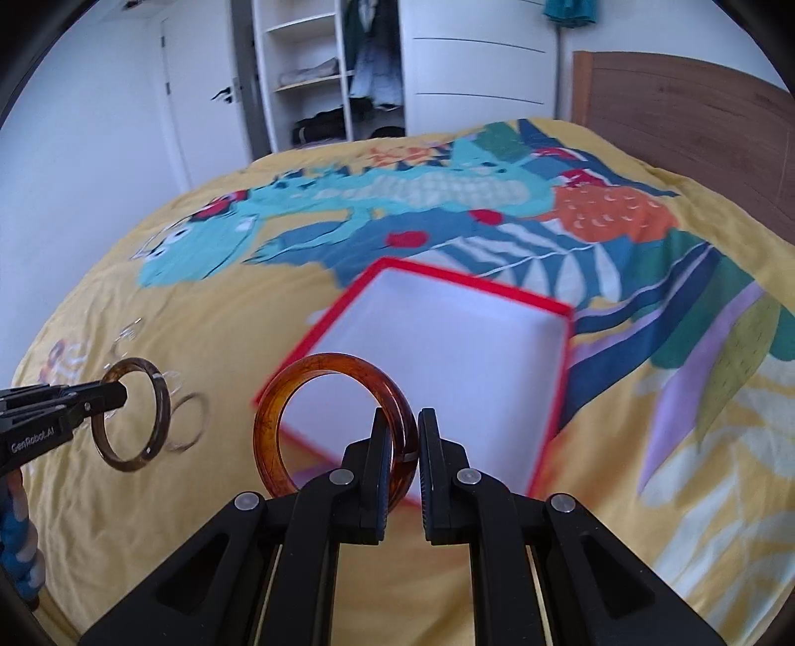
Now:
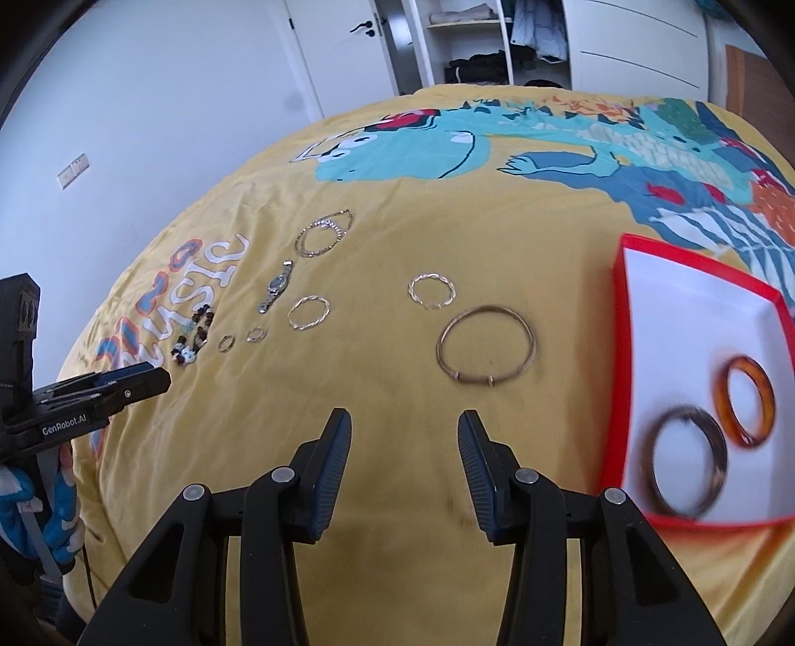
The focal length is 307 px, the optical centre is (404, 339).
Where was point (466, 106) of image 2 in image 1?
[274, 180]
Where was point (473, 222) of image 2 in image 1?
[202, 323]
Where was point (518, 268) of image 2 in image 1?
[213, 361]
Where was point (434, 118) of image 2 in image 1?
[236, 204]
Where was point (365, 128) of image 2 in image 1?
[191, 217]
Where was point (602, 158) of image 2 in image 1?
[355, 219]
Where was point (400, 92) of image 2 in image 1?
[252, 158]
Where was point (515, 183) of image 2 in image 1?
[250, 274]
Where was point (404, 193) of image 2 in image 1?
[175, 299]
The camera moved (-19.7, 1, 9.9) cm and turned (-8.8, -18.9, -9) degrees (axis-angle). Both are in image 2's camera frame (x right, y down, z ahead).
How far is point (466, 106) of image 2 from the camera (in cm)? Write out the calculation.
In image 1: (274, 180)
Lens distortion: too large to triangulate
Depth ≈ 59.6 cm
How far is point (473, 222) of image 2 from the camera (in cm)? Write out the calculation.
In image 1: (202, 323)
Lens distortion: too large to triangulate
Depth ≈ 28.7 cm
